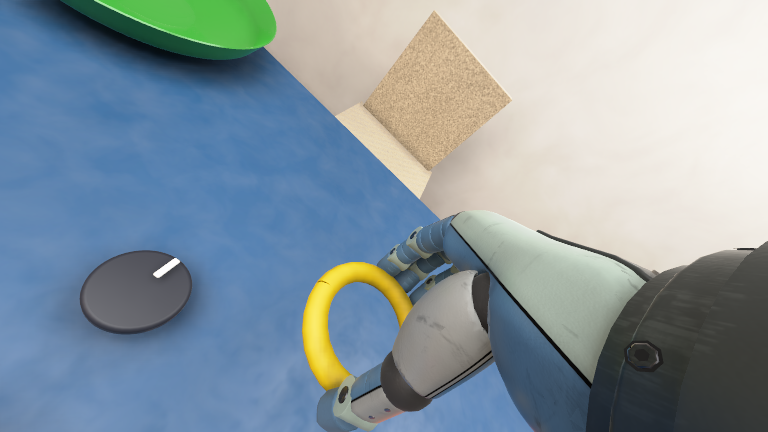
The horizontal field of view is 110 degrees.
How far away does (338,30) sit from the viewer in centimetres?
143.5

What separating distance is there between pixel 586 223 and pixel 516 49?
40.25 inches

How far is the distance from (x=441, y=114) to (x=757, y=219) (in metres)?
1.57

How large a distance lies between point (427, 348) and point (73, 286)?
1.039 ft

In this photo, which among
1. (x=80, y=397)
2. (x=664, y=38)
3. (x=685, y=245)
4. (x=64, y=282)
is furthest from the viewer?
(x=685, y=245)

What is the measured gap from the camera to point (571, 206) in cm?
152.9

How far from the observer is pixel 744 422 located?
2.4 centimetres

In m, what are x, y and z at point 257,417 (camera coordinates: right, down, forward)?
(-0.121, 0.193, 0.261)

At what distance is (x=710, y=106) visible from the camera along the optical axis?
1122mm

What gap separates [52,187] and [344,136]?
0.43 metres

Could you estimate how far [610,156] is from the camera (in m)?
1.34

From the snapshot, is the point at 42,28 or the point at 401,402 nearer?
the point at 401,402

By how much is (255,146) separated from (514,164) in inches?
56.39

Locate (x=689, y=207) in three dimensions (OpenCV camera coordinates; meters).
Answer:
(1.506, -0.042, 1.342)

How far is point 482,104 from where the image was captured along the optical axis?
1.10m

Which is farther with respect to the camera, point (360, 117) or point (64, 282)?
point (360, 117)

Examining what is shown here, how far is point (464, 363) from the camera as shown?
72 millimetres

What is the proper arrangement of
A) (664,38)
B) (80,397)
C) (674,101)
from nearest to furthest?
(80,397) < (664,38) < (674,101)

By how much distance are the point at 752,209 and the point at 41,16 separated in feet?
7.63

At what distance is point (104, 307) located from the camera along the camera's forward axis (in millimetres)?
213

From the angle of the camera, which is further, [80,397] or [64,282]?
[64,282]

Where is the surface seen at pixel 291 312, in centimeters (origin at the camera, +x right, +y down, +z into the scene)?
(-11.3, 11.8, 33.2)

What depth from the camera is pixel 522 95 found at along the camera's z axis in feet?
4.33
